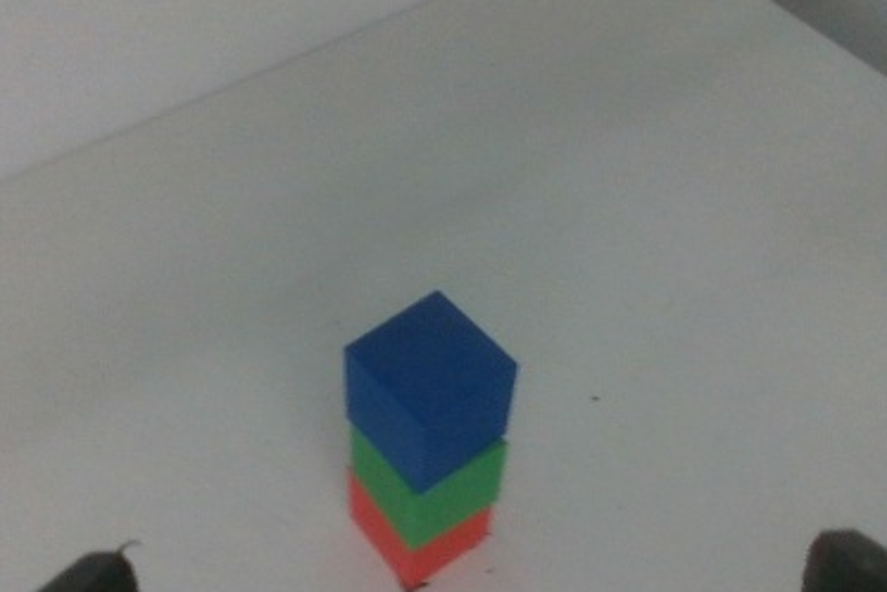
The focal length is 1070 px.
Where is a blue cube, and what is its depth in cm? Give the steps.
Position in the image: (429, 369)
Opposite edges: (377, 329), (483, 447)
Span in the image = sqrt((483 - 377)**2 + (447 - 329)**2) = 159 px
Physical span ~ 6.7 cm
Distance from the camera = focal length * physical span / span in the image = 1070 * 6.7 / 159 = 45.1 cm
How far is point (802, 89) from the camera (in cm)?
74.6
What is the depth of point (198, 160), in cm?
69.9
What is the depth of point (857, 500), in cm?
56.0
